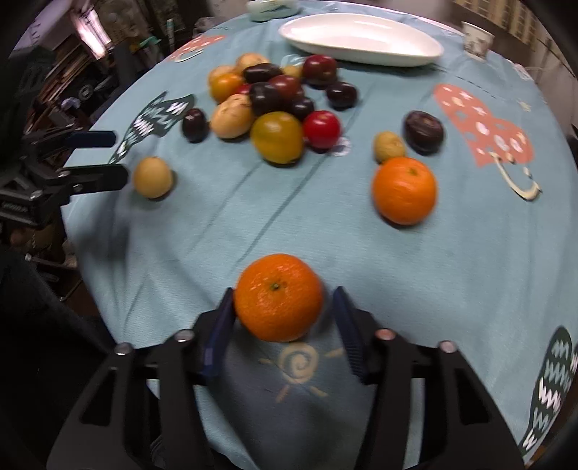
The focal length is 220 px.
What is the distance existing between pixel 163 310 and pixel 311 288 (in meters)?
0.102

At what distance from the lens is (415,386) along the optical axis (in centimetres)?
9.6

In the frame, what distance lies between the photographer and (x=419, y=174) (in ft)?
0.355

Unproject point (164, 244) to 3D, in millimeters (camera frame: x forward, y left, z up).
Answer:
(145, 89, -6)

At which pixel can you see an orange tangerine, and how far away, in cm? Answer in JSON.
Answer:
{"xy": [278, 296], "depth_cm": 9.5}

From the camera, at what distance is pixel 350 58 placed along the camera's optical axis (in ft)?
0.634

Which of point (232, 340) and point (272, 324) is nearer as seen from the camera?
point (272, 324)

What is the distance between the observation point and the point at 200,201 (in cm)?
15.4

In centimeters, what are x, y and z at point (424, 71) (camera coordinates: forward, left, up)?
(19.0, -18.4, 22.0)

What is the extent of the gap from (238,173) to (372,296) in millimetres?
125

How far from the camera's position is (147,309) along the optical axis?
0.426 feet

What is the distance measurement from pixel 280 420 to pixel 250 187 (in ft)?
0.507

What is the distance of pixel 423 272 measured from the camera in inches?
4.72

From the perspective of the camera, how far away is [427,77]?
18.4 cm

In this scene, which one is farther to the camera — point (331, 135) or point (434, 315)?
point (331, 135)

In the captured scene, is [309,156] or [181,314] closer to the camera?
[181,314]

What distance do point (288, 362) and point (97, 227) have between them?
0.212 m

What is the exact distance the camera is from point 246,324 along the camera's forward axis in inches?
3.91
